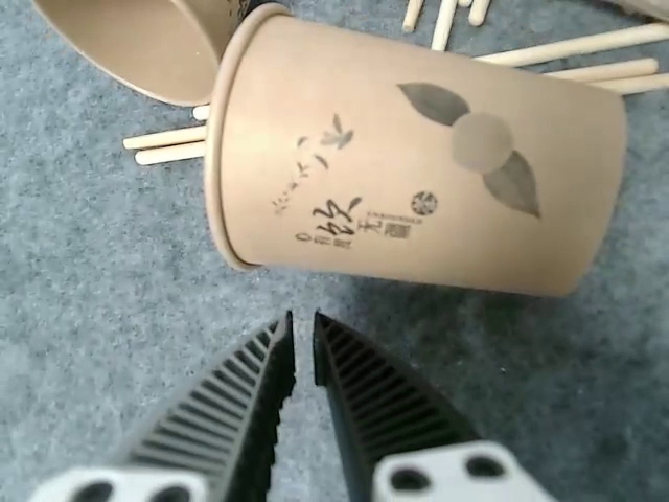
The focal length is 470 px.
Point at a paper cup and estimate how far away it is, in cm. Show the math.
Location: (419, 157)
Edges: (206, 127), (615, 199)
Size in the image = sqrt((615 - 206)^2 + (199 - 127)^2) = 415 px
Real size: about 8.1 cm
Distance from the camera = focal length * real size / size in the image = 470 * 8.1 / 415 = 9.2 cm
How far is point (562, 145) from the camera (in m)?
0.091
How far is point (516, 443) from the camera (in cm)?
12.9
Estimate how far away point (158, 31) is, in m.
0.180
